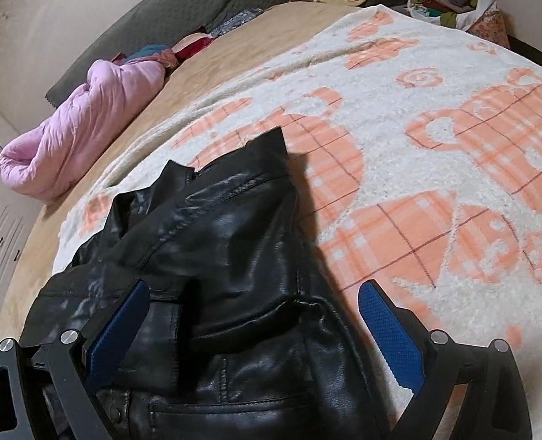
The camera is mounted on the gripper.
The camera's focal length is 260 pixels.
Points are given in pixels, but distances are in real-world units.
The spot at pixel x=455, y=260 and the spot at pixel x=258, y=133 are 29.0 centimeters apart.
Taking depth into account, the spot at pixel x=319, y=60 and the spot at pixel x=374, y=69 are 12.9 centimeters apart.
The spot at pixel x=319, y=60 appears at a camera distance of 40.3 centimeters.
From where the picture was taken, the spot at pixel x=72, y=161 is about 80.6 centimeters away.
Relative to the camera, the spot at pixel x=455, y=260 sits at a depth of 13.8 centimeters.
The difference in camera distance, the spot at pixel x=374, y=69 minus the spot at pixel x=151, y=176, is -11.8 centimeters.
